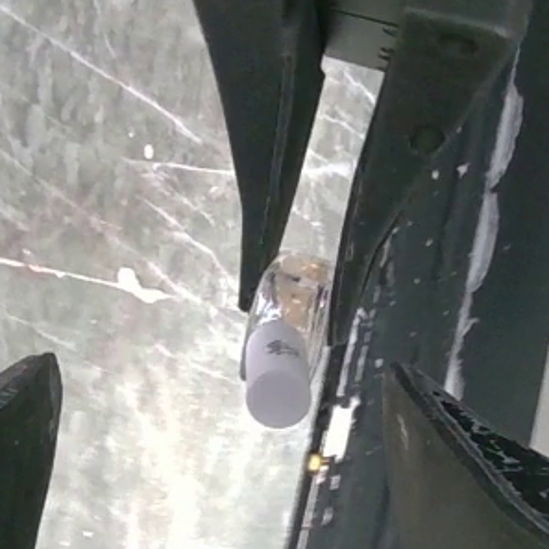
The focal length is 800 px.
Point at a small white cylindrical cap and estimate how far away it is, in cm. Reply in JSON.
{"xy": [276, 344], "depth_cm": 20.8}
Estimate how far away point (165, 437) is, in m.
0.480
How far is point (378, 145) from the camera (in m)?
0.182
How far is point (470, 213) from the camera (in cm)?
48.0
